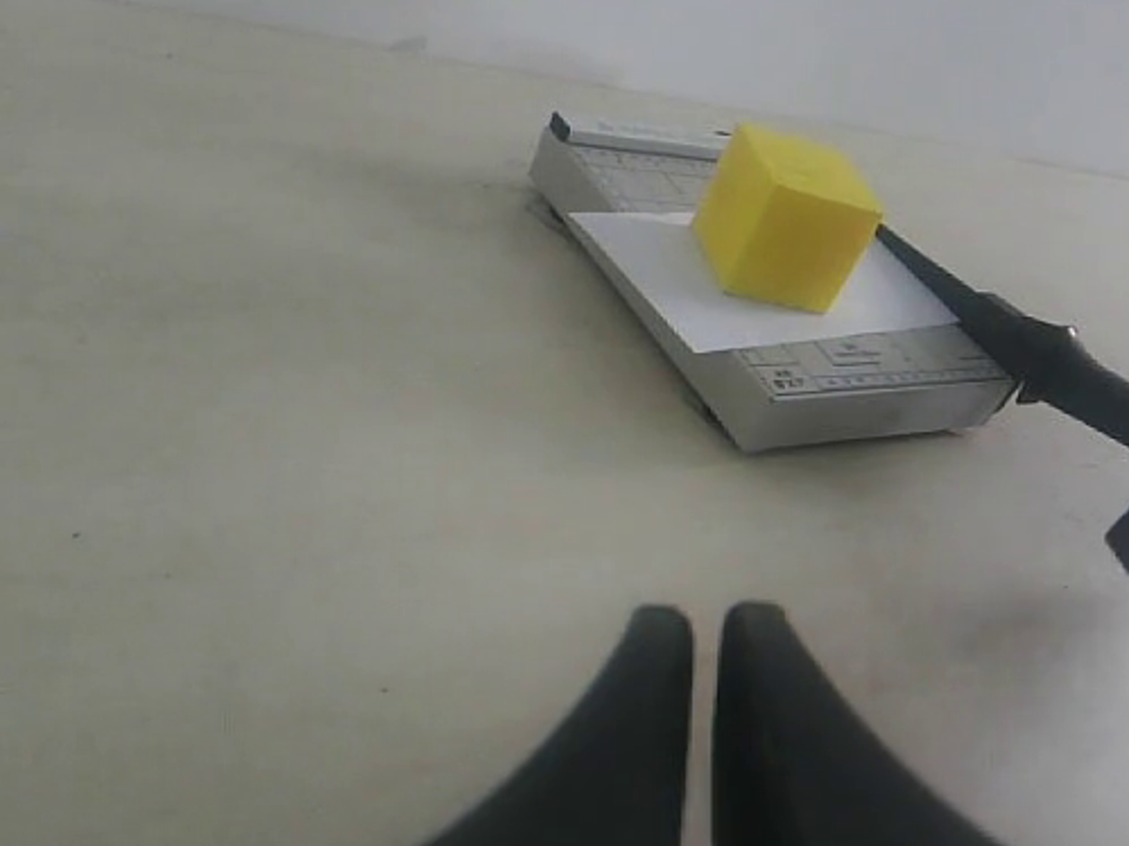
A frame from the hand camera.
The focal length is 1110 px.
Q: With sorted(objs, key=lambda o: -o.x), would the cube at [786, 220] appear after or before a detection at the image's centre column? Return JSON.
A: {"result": "before"}
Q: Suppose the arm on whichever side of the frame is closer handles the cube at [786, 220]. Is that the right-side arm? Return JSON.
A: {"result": "yes"}
